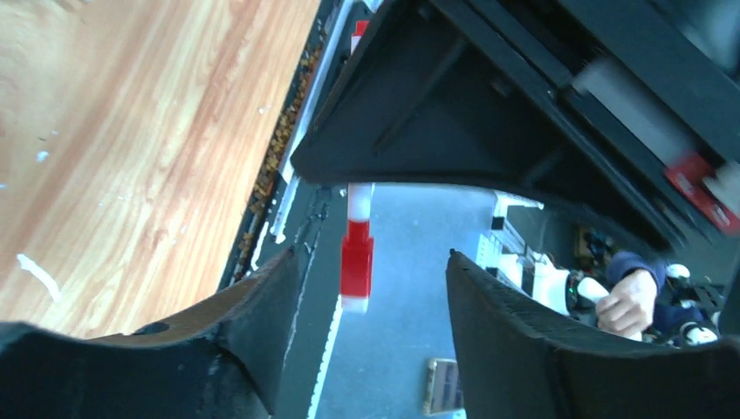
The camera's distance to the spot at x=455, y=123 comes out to 11 centimetres.
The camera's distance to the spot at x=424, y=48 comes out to 11 centimetres.
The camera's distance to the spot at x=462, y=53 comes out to 11 centimetres.
